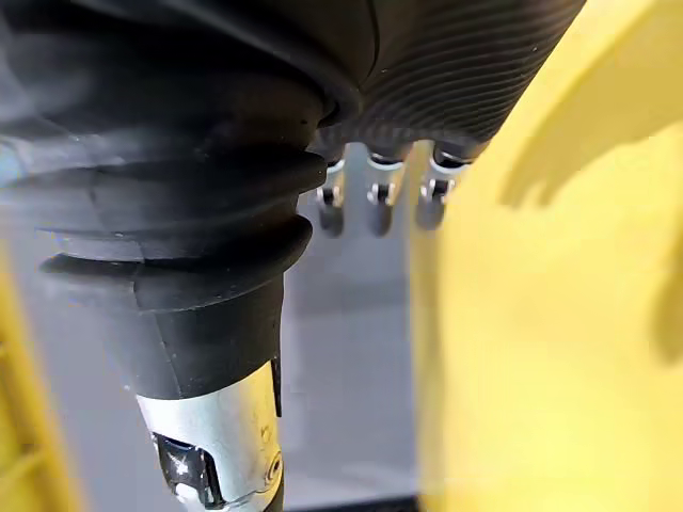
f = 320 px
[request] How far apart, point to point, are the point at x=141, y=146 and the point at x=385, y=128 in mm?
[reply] approximately 74 millimeters
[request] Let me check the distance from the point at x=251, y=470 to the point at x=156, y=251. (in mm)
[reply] approximately 66 millimeters
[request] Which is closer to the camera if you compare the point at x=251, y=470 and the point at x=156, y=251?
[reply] the point at x=156, y=251
